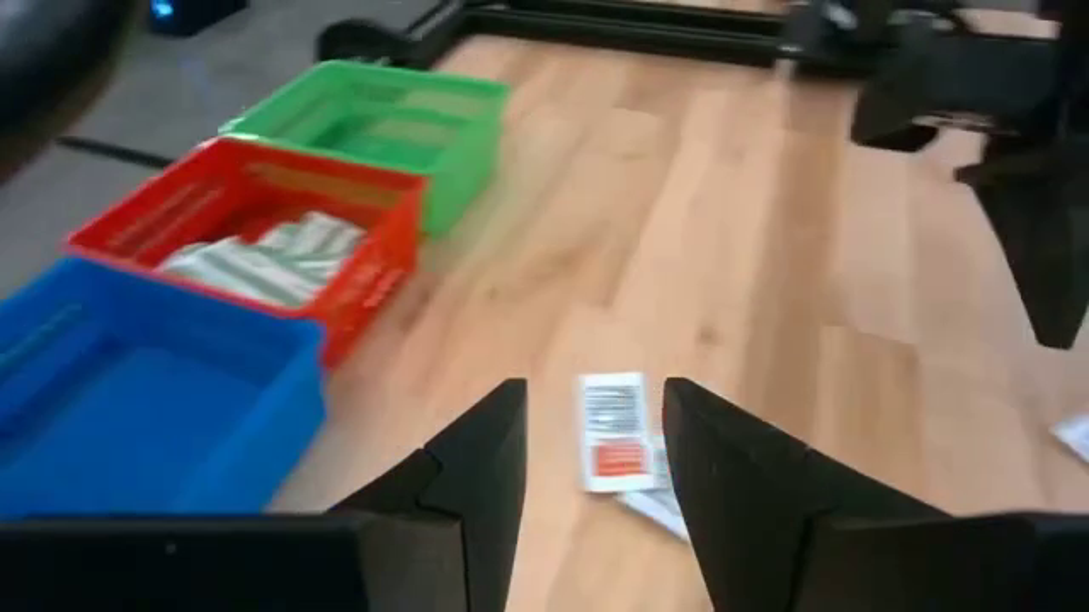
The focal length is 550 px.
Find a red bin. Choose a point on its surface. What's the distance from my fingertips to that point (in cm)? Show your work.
Where the fingertips would meet: pixel (599, 407), depth ≈ 11.0 cm
Red bin: pixel (240, 187), depth ≈ 34.8 cm
Forward = object depth - fingertip depth = 34.8 - 11.0 = 23.8 cm
Right of the fingertips ≈ -20.6 cm
Down from the fingertips ≈ -9.8 cm
Distance = √(forward² + right² + down²) = √(23.8² + (-20.6)² + (-9.8)²) = 33.0 cm
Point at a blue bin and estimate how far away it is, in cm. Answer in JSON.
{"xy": [164, 408], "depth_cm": 26.6}
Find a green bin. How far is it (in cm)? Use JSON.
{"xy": [376, 116], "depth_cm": 41.6}
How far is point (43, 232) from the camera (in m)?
1.809
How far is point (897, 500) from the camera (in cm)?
6.1
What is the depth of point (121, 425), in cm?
26.0
